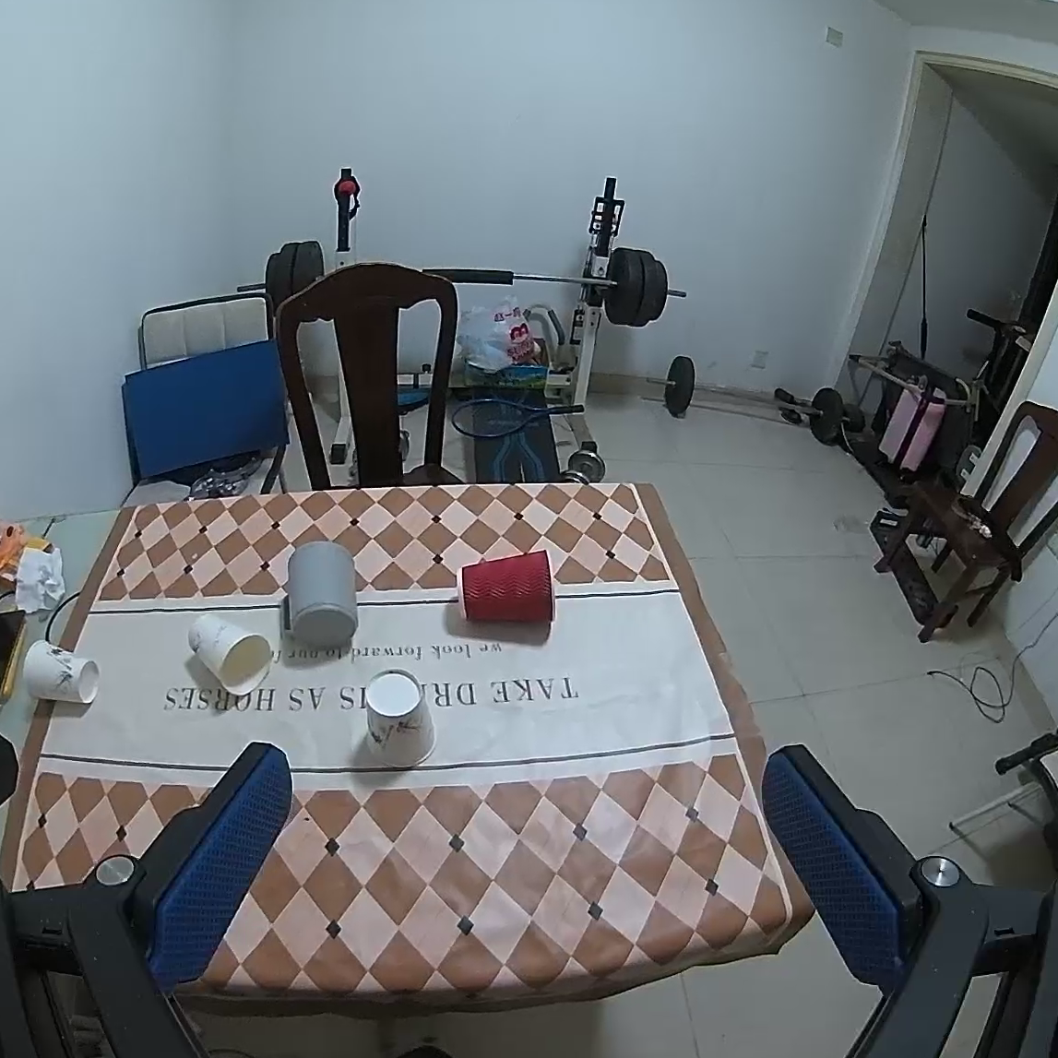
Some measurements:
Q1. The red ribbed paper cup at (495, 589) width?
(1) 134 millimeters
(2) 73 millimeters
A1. (2) 73 millimeters

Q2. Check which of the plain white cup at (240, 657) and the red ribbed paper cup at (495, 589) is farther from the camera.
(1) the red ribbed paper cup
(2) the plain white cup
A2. (1) the red ribbed paper cup

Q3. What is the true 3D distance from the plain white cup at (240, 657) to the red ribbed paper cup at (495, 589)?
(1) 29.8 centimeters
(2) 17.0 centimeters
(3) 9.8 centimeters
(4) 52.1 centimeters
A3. (1) 29.8 centimeters

